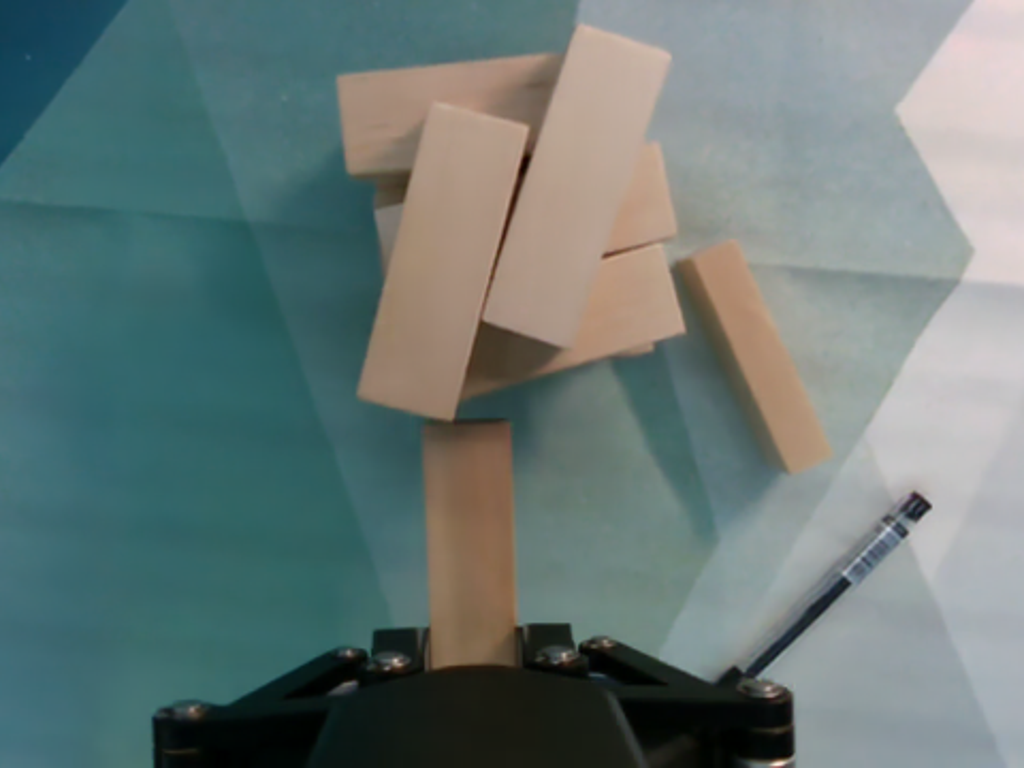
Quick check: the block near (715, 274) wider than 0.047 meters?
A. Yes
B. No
B
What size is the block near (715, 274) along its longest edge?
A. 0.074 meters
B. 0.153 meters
A
